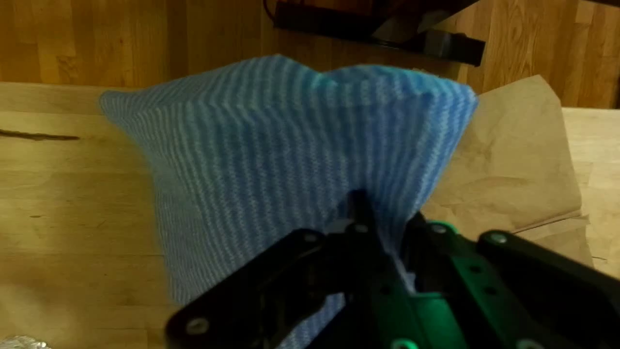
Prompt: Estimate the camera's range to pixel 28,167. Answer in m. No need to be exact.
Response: Maybe 0.28m.

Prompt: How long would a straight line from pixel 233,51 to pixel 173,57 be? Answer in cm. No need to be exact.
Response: ~19cm

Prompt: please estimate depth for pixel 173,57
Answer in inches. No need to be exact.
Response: Somewhere near 44in.

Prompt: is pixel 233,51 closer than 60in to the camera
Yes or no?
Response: yes

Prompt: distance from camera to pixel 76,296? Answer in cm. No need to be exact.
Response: Pixel 76,296 sits about 30cm away.

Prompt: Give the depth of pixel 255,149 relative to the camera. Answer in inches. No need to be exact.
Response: It's roughly 7in from the lens.

